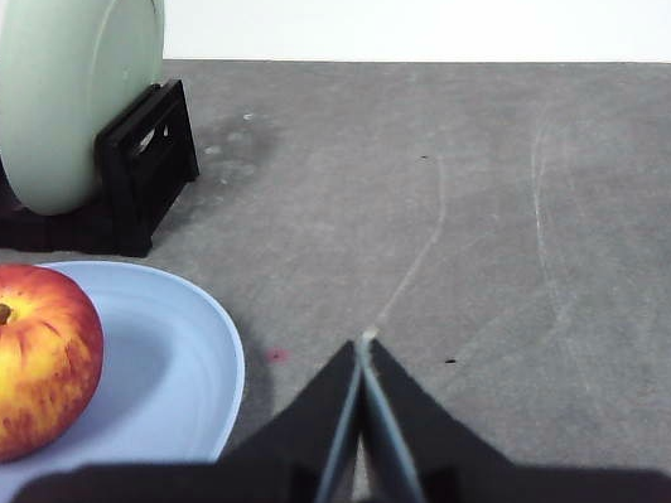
Check whether the distance from the camera to pixel 342,465 exceeds 4 centimetres. Format: JSON -> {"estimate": true}
What is the distance between the camera and pixel 566,412? In centimetres, please. A rough figure will do. Format: JSON -> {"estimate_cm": 26}
Which is further into the scene, pixel 537,458 or pixel 290,86? Format: JSON -> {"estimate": "pixel 290,86"}
